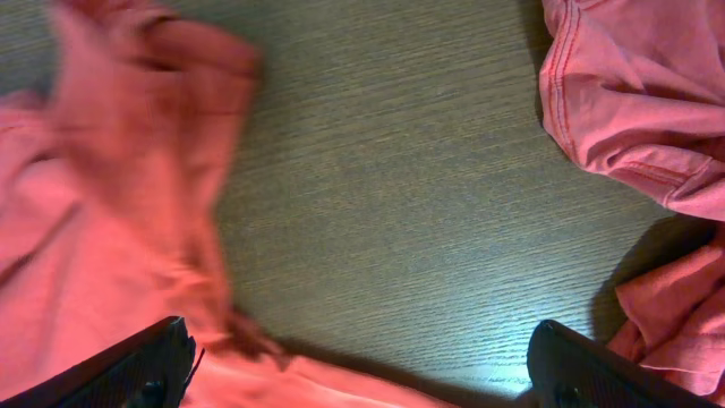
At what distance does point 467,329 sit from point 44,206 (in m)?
0.27

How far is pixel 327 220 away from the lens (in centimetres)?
22.2

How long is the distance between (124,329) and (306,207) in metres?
0.14

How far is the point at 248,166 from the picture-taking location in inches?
8.73

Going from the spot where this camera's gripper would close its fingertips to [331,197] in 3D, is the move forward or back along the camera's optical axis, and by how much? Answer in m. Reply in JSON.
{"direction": "forward", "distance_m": 0.127}

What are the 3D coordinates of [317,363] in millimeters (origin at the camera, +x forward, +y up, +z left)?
(227, -99, 26)

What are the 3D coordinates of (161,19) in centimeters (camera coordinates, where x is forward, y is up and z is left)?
(21.5, 10.8, 11.7)

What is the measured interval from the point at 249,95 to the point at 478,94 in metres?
0.14

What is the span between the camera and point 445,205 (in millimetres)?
220

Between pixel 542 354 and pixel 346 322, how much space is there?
5.90 inches

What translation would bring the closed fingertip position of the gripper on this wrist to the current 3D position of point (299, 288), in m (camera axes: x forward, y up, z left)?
(0.130, -0.017, 0.036)

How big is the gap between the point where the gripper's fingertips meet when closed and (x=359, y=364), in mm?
147

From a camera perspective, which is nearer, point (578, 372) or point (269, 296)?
point (578, 372)

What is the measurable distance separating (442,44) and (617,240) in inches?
6.20

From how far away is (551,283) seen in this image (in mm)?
221

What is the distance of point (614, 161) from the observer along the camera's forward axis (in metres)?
0.20

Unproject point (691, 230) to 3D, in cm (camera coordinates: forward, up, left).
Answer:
(21.8, -1.7, -19.9)

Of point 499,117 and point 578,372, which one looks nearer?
point 578,372

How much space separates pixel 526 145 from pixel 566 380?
0.17 meters

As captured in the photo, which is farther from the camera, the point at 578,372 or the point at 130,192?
the point at 130,192

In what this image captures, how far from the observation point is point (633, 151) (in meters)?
0.19

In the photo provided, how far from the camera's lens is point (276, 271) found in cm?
22.5

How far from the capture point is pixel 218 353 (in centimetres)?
22.5

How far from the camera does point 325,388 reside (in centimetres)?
22.7

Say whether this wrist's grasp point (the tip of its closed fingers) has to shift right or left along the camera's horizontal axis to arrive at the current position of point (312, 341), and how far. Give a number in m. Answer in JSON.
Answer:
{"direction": "left", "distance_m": 0.029}
